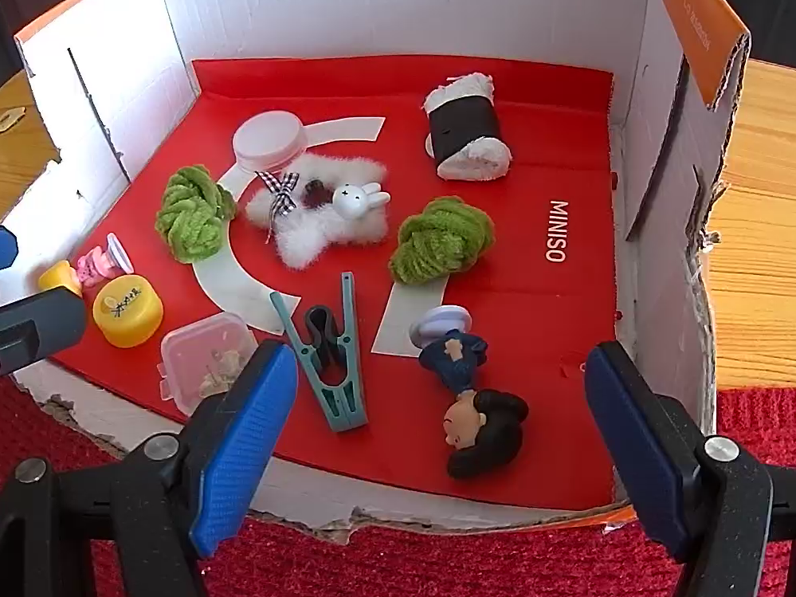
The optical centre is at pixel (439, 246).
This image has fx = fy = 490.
Operator: Where would the teal clothes peg be in the camera's coordinate system (x right, y up, z forward)? Give x, y, z in m.
Robot: (-0.032, -0.036, 0.151)
Operator: Determine the vector, in m, from the camera's origin to the white fluffy bunny clip, with components along x right, y up, z forward.
Robot: (-0.041, 0.010, 0.187)
Operator: Give the 3D coordinates of the dark-haired figurine relative to the camera origin, in m, with the axis convention x right, y up, z forward.
Robot: (0.015, -0.048, 0.121)
Operator: position of the black-and-white roll wrt camera, x right, y up, z forward, units m?
Robot: (0.016, 0.045, 0.205)
